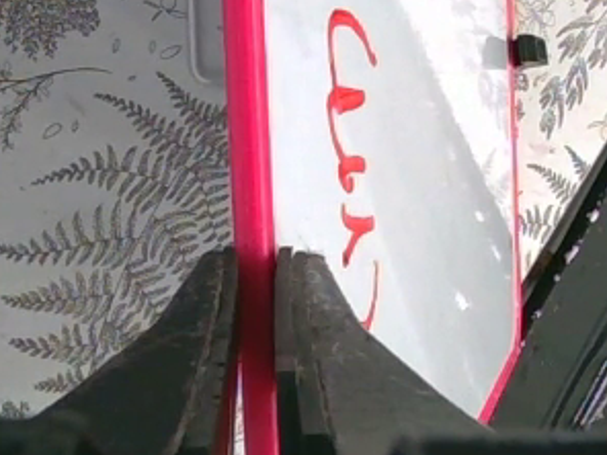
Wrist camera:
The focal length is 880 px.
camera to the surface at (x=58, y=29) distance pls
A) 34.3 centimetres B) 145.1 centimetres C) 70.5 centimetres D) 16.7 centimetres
A
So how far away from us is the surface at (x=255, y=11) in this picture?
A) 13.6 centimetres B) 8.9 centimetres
A
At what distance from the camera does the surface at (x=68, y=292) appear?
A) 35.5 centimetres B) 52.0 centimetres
A
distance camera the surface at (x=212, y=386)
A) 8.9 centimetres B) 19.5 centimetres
A
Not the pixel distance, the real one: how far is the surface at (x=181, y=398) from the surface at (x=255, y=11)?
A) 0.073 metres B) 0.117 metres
A
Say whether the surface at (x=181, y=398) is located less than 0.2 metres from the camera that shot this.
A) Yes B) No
A
